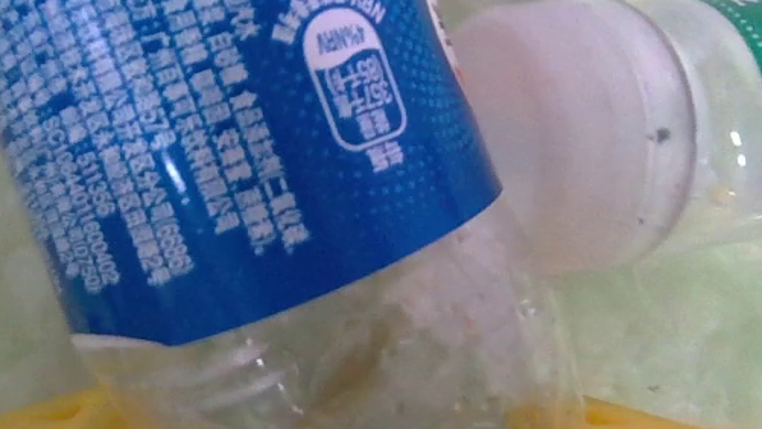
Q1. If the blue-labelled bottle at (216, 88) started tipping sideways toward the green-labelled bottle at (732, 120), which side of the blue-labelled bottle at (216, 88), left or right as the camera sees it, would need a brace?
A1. right

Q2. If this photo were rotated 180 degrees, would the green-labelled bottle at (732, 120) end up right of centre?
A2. no

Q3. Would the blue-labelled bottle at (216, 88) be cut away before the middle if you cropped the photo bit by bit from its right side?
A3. no

